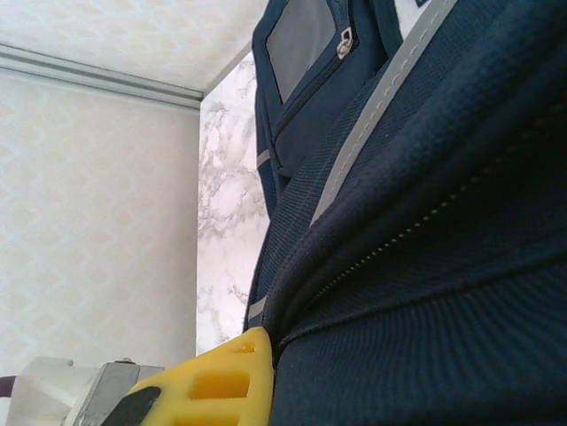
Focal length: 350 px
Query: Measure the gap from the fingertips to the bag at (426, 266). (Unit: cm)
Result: 4.7 cm.
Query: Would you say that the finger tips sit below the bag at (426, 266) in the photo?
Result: Yes.
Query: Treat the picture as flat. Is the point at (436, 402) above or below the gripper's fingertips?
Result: Below.
